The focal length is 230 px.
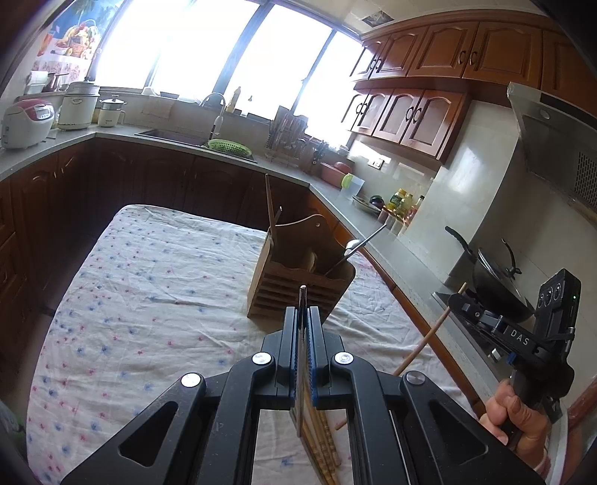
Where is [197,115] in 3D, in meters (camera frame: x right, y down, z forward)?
(-0.828, -1.126, 1.465)

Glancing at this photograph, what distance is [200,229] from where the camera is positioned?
57.3 centimetres

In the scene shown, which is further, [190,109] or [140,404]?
[190,109]

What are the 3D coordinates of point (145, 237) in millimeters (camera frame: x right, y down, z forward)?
(-359, -41, 447)

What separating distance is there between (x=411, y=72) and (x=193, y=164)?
4.820 ft

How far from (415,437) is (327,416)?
0.305 meters

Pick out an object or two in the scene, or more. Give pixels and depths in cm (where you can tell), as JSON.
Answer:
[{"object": "green basket", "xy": [228, 145], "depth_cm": 131.7}, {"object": "spoon", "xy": [354, 246], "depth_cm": 43.3}, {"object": "wok", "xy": [496, 284]}, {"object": "white flowered cloth", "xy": [149, 284], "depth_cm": 35.3}, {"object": "thin metal chopstick", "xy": [300, 373]}, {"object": "wooden utensil holder", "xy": [288, 284], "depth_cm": 38.0}]

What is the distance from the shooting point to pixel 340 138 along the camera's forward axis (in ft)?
6.438

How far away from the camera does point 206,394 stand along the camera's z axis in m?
0.062

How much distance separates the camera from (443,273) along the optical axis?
35.70 inches

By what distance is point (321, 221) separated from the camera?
41.1 cm

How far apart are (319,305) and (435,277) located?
0.759 m

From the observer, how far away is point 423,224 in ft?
3.507

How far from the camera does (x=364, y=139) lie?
174.2cm

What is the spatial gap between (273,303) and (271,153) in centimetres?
159.4

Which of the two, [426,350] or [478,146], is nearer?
[426,350]

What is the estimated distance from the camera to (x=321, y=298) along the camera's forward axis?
1.348 ft

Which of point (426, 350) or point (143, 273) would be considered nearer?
point (143, 273)
